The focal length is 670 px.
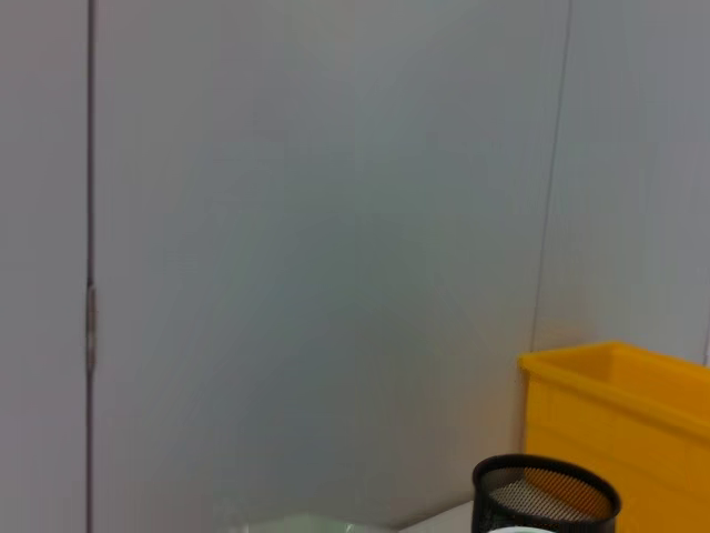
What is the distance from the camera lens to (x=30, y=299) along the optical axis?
0.333m

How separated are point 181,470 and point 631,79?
53.1 cm

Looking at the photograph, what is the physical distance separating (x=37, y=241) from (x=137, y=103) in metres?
0.085

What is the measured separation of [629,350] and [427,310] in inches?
10.06

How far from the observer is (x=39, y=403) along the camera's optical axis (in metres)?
0.345

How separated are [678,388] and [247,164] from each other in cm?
44.8

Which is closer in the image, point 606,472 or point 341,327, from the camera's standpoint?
point 341,327

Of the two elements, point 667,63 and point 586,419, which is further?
point 667,63

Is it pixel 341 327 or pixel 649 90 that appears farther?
pixel 649 90

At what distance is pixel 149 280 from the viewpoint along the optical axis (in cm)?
36.9

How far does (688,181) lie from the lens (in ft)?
2.482

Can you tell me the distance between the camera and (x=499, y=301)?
1.865 ft

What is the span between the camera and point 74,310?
34.7cm

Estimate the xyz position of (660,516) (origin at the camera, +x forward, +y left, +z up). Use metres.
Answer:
(0.505, -0.231, -0.183)

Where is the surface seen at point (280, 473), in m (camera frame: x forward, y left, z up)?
(0.449, 0.045, -0.135)

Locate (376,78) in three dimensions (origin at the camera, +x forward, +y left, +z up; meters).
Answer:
(0.444, -0.019, 0.126)

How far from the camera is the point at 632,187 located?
2.230 ft

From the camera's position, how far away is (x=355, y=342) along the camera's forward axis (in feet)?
1.547

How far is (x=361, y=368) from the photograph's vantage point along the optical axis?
47.9 centimetres

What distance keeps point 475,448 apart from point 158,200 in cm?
35.8

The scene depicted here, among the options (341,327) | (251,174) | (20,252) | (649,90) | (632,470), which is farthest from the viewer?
(649,90)

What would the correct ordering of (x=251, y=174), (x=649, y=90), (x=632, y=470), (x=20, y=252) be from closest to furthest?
(x=20, y=252)
(x=251, y=174)
(x=632, y=470)
(x=649, y=90)

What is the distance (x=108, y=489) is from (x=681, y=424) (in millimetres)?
382
